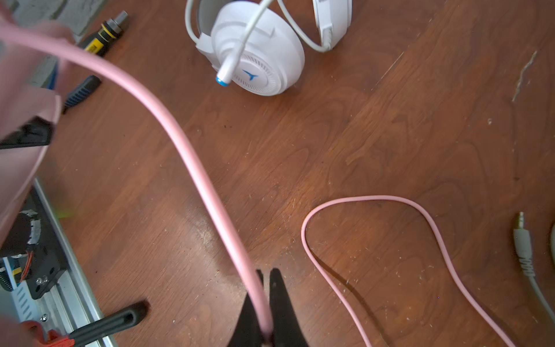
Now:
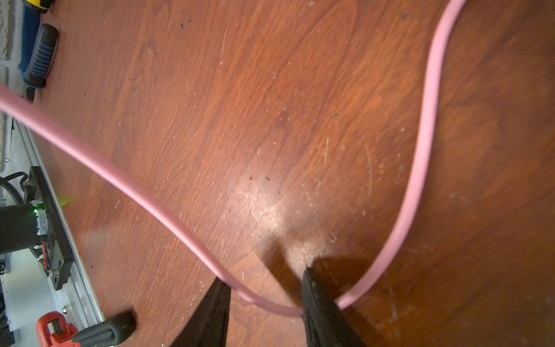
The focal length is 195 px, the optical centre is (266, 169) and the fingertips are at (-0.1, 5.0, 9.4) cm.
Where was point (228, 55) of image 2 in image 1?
[251, 151]
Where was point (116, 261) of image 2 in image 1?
[133, 264]
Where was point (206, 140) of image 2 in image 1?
[232, 188]
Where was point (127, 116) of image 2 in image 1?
[169, 162]
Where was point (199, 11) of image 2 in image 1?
[238, 124]
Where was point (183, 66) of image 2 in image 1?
[222, 147]
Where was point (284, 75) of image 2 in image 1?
[278, 168]
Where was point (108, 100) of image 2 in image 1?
[151, 147]
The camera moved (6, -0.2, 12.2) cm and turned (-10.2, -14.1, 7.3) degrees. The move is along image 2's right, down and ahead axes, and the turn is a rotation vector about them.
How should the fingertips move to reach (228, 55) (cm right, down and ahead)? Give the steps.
Same point in image 1: (251, 151)
Lens distortion: small
Without the rotation = (251, 151) rotated by (10.2, 14.1, -7.3) degrees = (295, 114)
Disparity in x = 295 - 228 = 67 px
Pixels from centre = 295 - 266 = 29 px
Depth = (focal length * move right - pixels from centre * move ahead) / disparity = (195 * 6 - 29 * 12.2) / 67 = (1170 - 353.8) / 67 = 816.2 / 67 = 12.2 cm
Right of the camera: about -2.4 cm
Down from the camera: about -6.7 cm
From the fingertips = (right, down, depth) - fingertips = (-2.4, -6.7, 12.2) - (-0.1, 5.0, 9.4) = (-2.3, -11.7, 2.8) cm
Between the fingers? no
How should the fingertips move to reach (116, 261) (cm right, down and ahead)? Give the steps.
Same point in image 1: (133, 264)
Lens distortion: small
Without the rotation = (133, 264) rotated by (10.2, 14.1, -7.3) degrees = (209, 227)
Disparity in x = 209 - 116 = 93 px
Pixels from centre = 209 - 266 = -57 px
Depth = (focal length * move right - pixels from centre * move ahead) / disparity = (195 * 6 - (-57) * 12.2) / 93 = (1170 - (-695.4)) / 93 = 1865.4 / 93 = 20.1 cm
Right of the camera: about -15.4 cm
Down from the camera: about 8.9 cm
From the fingertips = (right, down, depth) - fingertips = (-15.4, 8.9, 20.1) - (-0.1, 5.0, 9.4) = (-15.3, 3.9, 10.7) cm
Between the fingers? no
